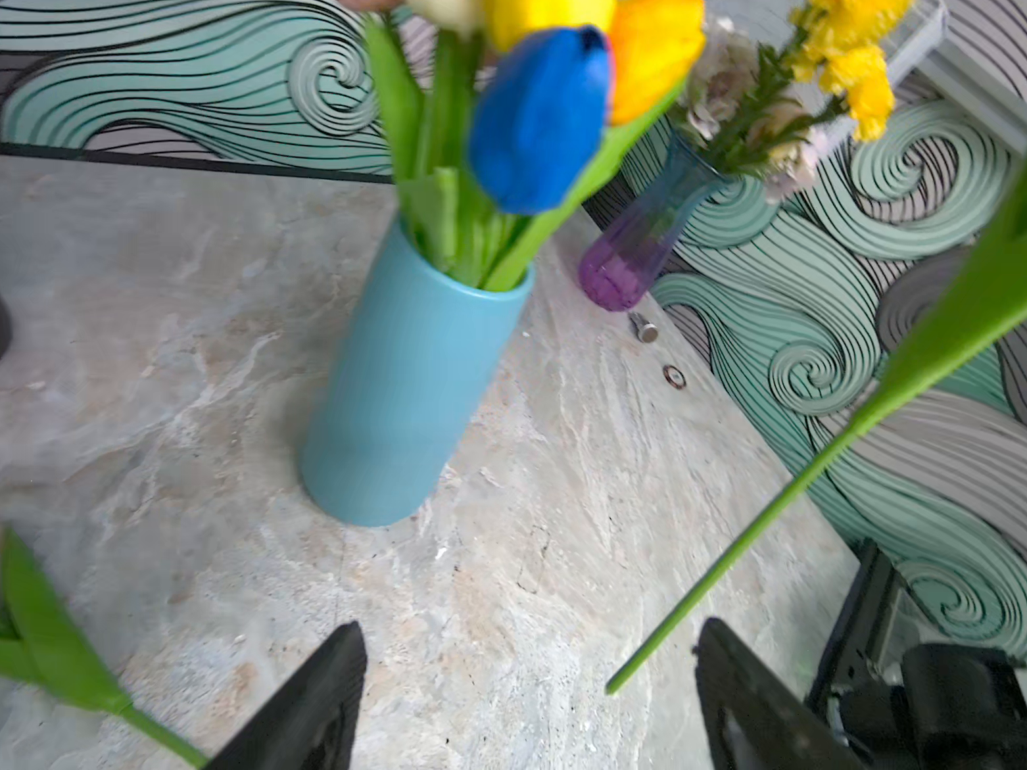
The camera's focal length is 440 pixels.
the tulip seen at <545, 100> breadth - 3.3 cm
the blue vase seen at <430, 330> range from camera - 20.4 cm
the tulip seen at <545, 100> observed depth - 10.2 cm
